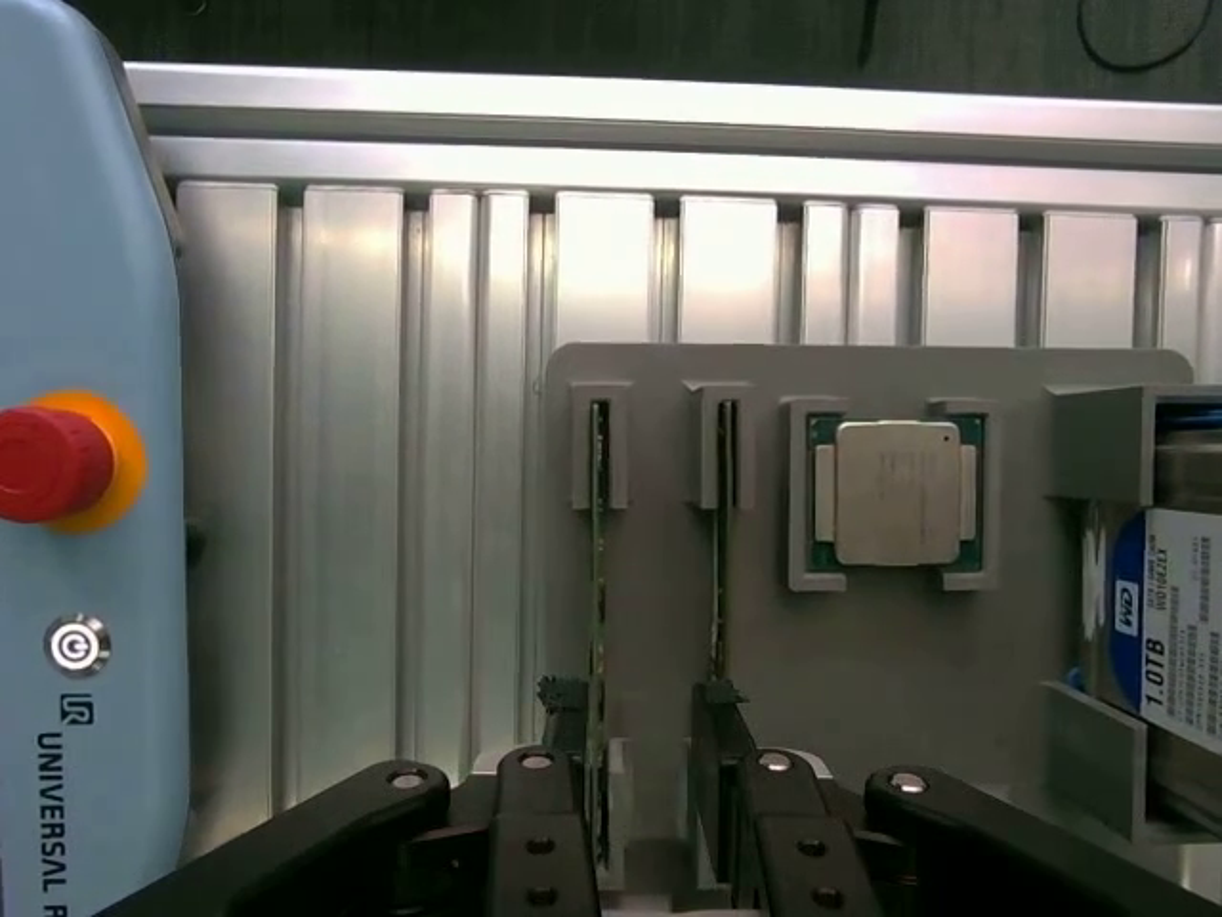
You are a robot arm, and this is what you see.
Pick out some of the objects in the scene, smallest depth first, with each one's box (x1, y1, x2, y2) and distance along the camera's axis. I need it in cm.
1. green RAM stick: [708, 401, 737, 682]; 20.9 cm
2. gray plastic fixture plate: [540, 344, 1191, 839]; 23.8 cm

